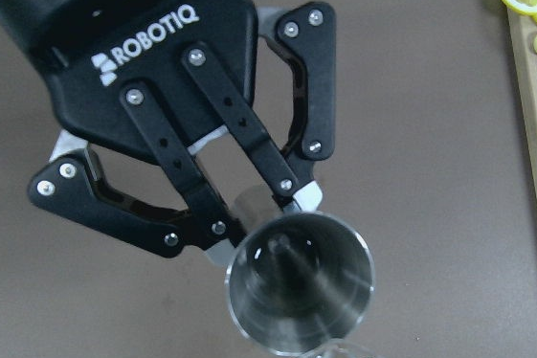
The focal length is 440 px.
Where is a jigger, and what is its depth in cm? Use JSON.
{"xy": [300, 275], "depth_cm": 17.2}
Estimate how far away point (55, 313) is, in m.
0.36
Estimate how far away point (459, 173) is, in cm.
41.4
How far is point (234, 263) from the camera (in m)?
0.13
